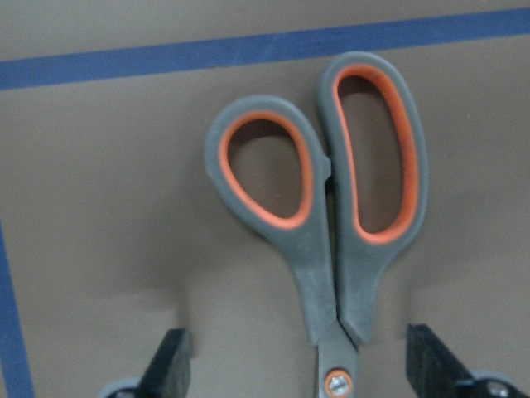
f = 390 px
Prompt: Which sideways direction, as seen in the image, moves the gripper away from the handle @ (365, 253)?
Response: Left

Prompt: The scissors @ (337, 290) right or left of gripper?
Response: Right

